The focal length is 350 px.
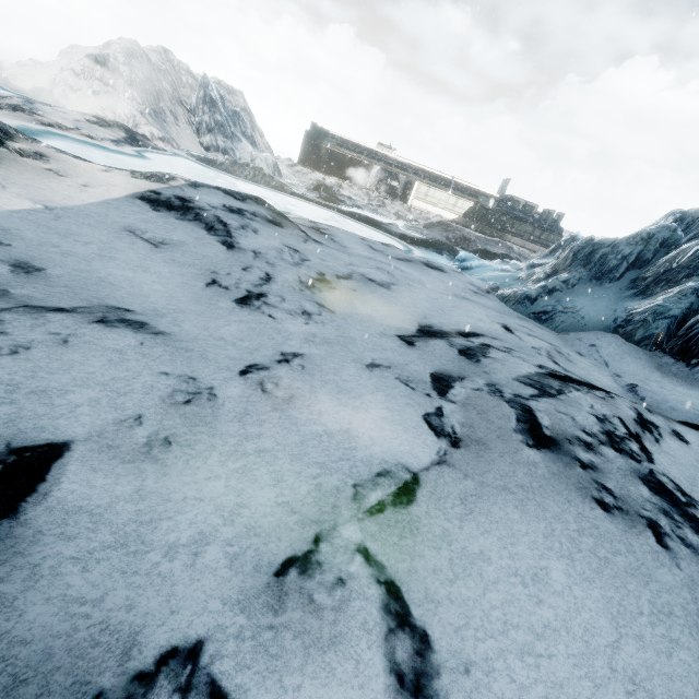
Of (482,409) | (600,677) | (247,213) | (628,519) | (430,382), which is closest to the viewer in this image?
(600,677)

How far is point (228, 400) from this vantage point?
3129mm

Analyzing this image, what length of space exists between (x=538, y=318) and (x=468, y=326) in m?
4.88

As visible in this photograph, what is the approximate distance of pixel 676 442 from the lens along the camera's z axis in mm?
5105

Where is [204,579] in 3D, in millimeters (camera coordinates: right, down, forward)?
(-757, 1203, 1828)

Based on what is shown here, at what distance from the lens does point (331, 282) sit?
7.54 metres

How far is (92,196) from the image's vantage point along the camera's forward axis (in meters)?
6.99

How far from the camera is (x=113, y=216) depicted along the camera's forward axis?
6582 mm

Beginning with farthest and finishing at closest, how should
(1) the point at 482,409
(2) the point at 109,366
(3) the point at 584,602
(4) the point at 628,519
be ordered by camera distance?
(1) the point at 482,409
(4) the point at 628,519
(2) the point at 109,366
(3) the point at 584,602

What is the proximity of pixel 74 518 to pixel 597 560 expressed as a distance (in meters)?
3.79

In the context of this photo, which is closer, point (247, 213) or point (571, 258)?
point (247, 213)

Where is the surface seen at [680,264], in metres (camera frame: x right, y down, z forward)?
(9.95, -2.54, 10.49)

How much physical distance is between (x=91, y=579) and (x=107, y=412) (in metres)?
1.21

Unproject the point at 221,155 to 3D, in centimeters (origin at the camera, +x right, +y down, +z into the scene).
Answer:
(-987, -1491, 2688)

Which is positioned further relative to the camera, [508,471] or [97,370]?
[508,471]

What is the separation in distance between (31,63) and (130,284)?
102ft

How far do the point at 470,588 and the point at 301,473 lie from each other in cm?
139

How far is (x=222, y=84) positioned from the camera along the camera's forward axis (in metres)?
33.0

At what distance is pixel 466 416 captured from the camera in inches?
162

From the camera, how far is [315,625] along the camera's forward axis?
1802 millimetres

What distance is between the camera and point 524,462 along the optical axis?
3705mm

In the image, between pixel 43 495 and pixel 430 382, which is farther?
pixel 430 382

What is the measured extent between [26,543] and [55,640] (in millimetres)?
488
